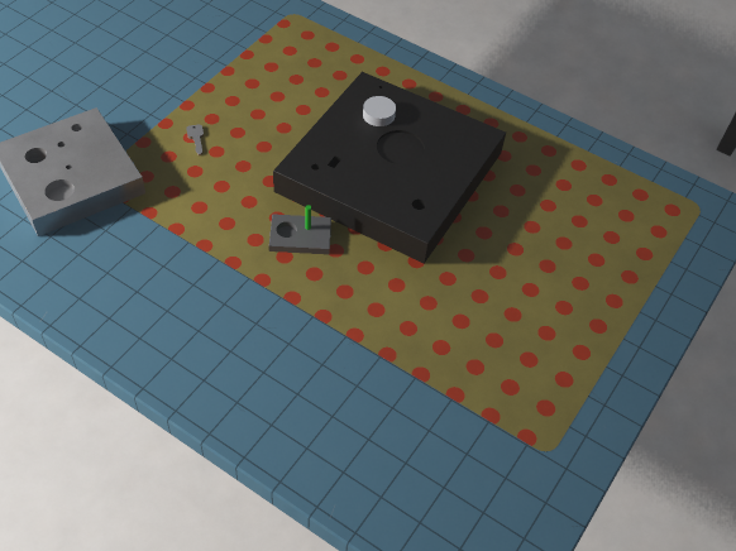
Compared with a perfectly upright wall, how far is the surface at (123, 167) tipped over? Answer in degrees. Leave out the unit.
90
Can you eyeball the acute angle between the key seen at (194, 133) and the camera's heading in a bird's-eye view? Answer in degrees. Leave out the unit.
18
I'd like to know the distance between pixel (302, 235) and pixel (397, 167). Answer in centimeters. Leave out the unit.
13.1
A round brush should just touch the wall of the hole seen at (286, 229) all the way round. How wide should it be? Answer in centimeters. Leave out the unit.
2.2
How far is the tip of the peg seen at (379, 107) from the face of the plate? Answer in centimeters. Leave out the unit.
1.2
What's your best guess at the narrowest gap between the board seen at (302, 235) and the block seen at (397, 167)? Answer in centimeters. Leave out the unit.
0.4
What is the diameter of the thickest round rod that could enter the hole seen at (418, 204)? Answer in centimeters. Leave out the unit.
1.5
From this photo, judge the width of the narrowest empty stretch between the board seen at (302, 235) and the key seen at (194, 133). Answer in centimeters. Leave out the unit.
12.7
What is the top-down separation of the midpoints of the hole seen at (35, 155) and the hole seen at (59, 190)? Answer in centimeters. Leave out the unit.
6.1
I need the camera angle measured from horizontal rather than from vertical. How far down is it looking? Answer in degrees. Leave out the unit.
53
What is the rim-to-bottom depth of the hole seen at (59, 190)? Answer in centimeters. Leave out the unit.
1.0
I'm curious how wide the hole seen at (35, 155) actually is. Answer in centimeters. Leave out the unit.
2.3
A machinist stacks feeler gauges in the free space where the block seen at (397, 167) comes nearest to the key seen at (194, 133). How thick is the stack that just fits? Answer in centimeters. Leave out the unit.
10.0
